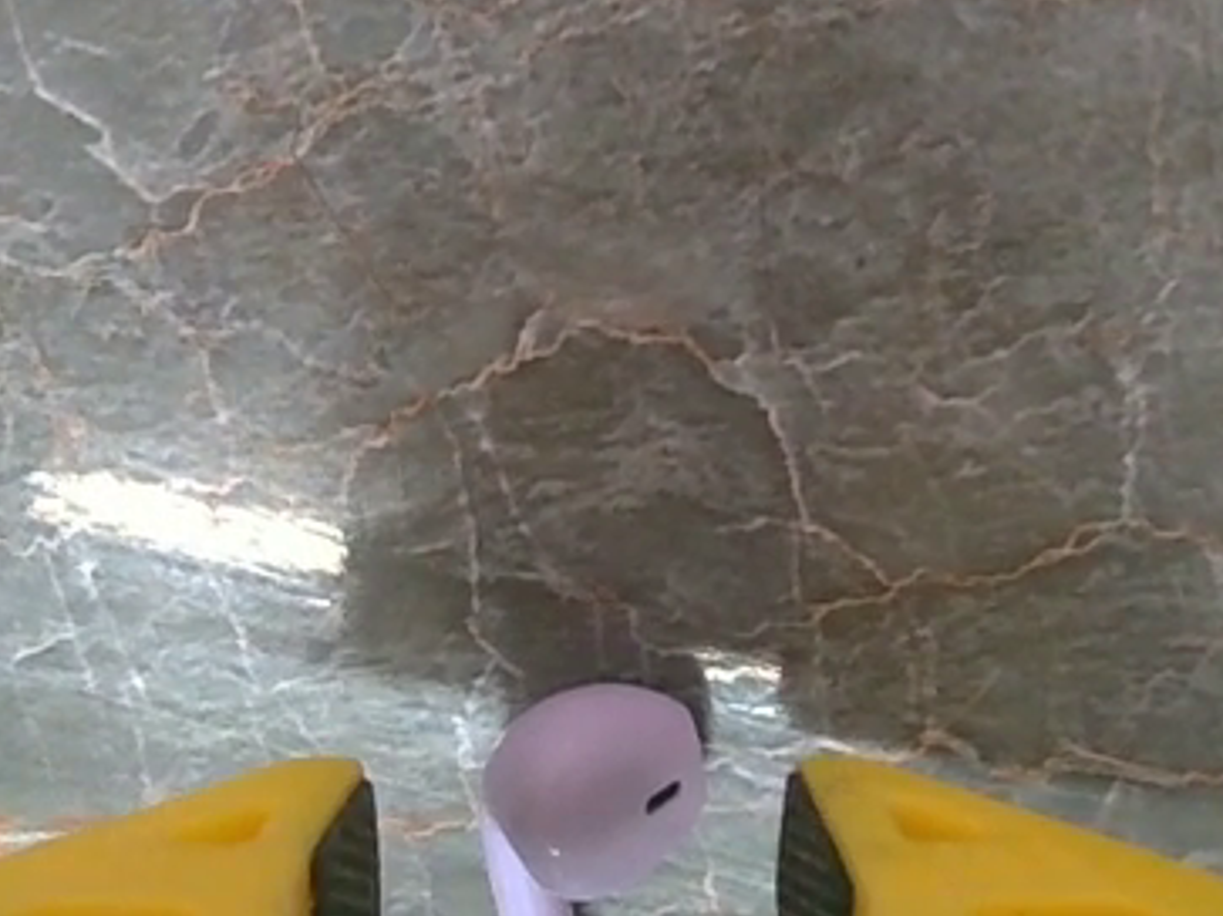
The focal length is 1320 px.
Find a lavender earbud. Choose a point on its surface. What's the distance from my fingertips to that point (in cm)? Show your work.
Where the fingertips would meet: pixel (578, 814), depth: about 9.3 cm
Lavender earbud: pixel (594, 776), depth: about 9.6 cm
Forward = object depth - fingertip depth = 9.6 - 9.3 = 0.3 cm
Right of the fingertips: about 0.1 cm
Down from the fingertips: about -0.2 cm
Straight-line distance = sqrt(forward^2 + right^2 + down^2) = sqrt(0.3^2 + 0.1^2 + (-0.2)^2) = 0.4 cm
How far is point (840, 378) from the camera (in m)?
0.095
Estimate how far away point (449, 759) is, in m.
0.109
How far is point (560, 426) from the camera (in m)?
0.099
